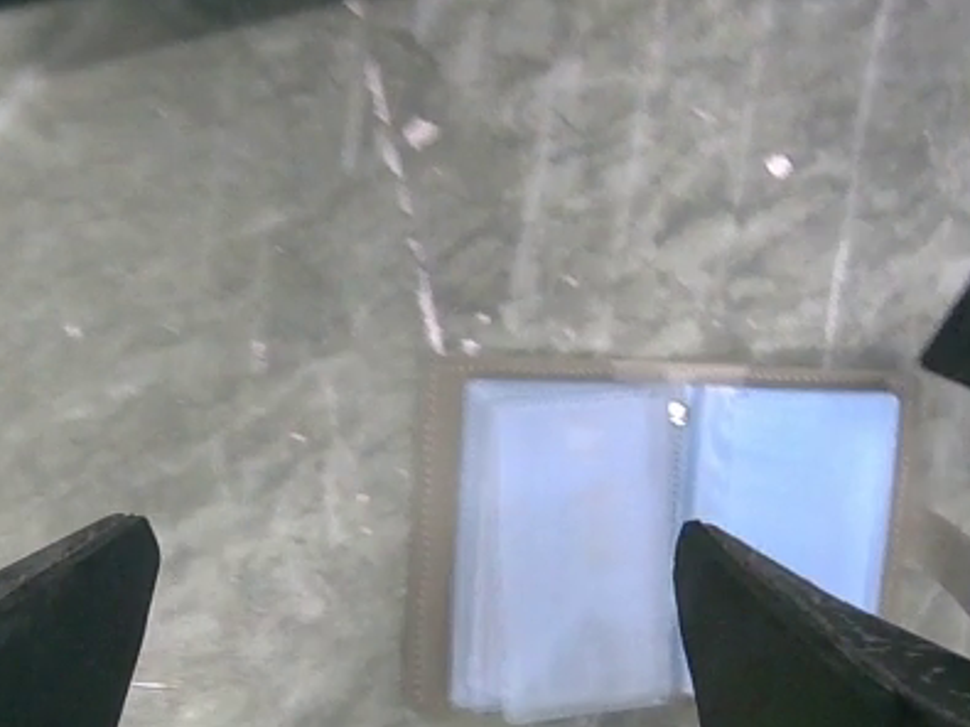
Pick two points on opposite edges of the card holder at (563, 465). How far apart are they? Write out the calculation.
Physical size ~ 10.4 cm
Edges: (650, 703), (667, 364)
Size in pixels = sqrt((667 - 650)**2 + (703 - 364)**2) = 339 px
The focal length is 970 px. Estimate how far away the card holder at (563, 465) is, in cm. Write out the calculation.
Distance = focal length * physical size / size in pixels = 970 * 10.4 / 339 = 29.8 cm
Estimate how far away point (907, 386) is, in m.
0.32
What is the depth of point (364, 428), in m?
0.27
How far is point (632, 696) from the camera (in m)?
0.29
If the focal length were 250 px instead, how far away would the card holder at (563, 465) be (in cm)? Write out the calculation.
Distance = focal length * physical size / size in pixels = 250 * 10.4 / 339 = 7.7 cm
